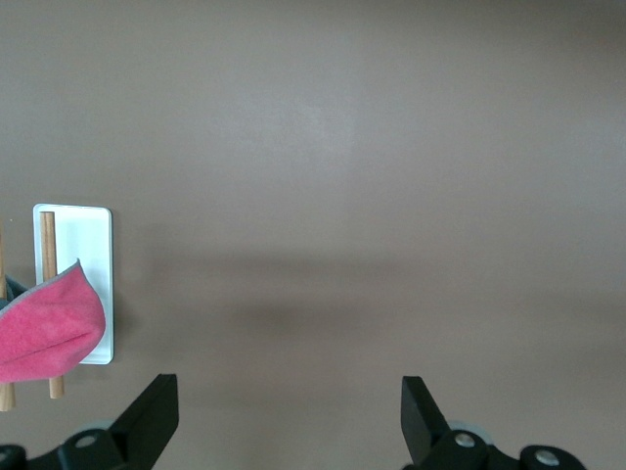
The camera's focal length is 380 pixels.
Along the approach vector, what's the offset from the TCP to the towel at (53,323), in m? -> Approx. 0.273 m.
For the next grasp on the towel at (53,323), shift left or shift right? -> Left.
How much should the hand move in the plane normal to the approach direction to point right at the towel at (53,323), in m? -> Left by 0.300 m, then down by 0.061 m.
